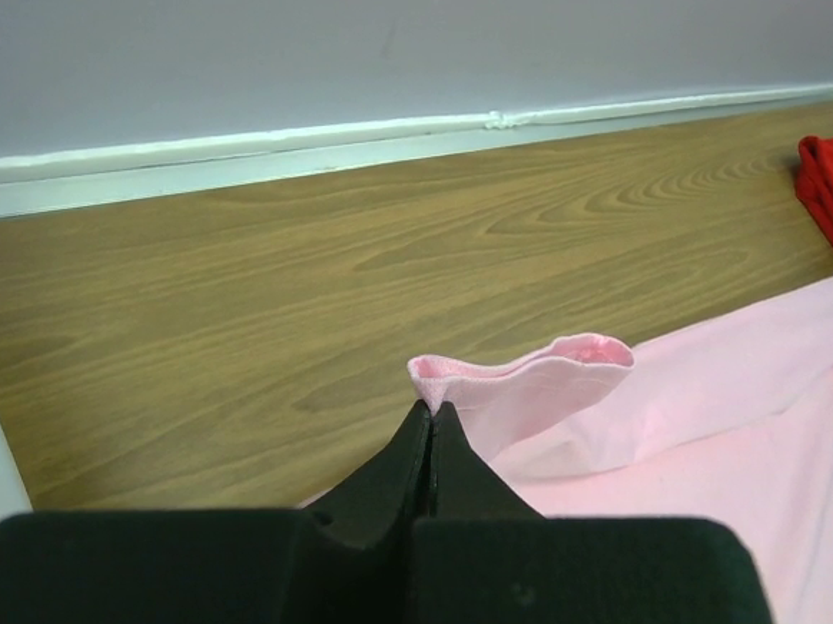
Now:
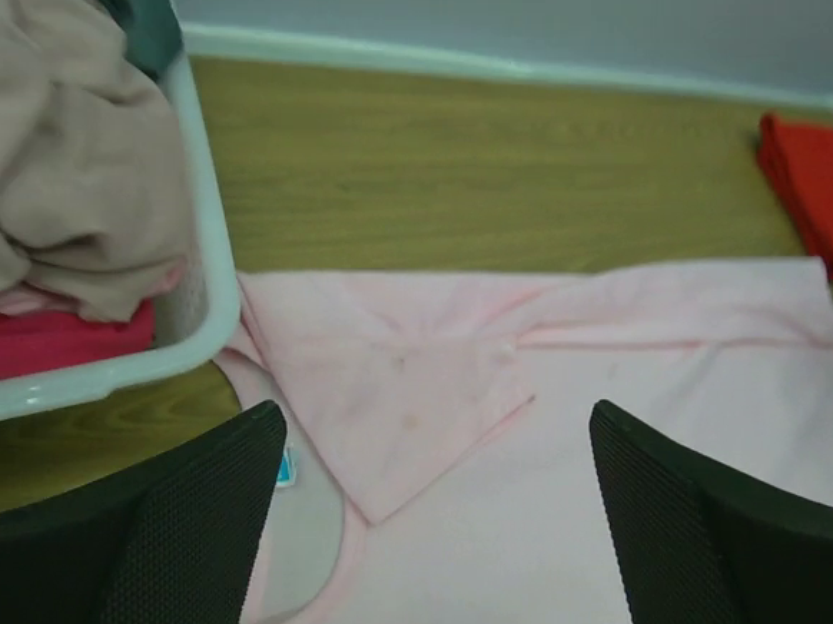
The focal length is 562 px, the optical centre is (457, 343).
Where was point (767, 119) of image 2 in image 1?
[808, 141]
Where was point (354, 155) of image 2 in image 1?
[311, 337]
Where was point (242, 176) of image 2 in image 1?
[143, 435]
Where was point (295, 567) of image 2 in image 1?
out of view
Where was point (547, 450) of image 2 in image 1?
out of view
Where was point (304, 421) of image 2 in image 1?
out of view
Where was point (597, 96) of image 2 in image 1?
[607, 141]
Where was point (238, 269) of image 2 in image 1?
out of view
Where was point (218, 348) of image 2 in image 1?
out of view
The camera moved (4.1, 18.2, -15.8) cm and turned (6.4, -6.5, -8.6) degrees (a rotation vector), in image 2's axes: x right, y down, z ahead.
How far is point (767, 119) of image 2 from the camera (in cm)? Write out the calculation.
Same point in image 1: (808, 141)
Lens distortion: small
Without the rotation = (808, 141) rotated by (-6.4, 6.5, 8.6) degrees = (915, 257)
Disparity in x = 915 − 767 = 148 px
Pixels from centre = 915 − 457 = 458 px
Depth = (focal length × move right − pixels from centre × move ahead) ÷ disparity = (562 × 4.1 − 458 × (-15.8)) ÷ 148 = (2304.2 − (-7236.4)) ÷ 148 = 9540.6 ÷ 148 = 64.5 cm
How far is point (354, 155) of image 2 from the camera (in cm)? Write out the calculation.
Same point in image 1: (311, 337)
Lens distortion: small
Without the rotation = (311, 337) rotated by (-6.4, 6.5, 8.6) degrees = (375, 383)
Disparity in y = 383 − 155 = 228 px
Pixels from centre = 383 − 343 = 40 px
Depth = (focal length × move down − pixels from centre × move ahead) ÷ disparity = (562 × 18.2 − 40 × (-15.8)) ÷ 228 = (10228.4 − (-632)) ÷ 228 = 10860.4 ÷ 228 = 47.6 cm
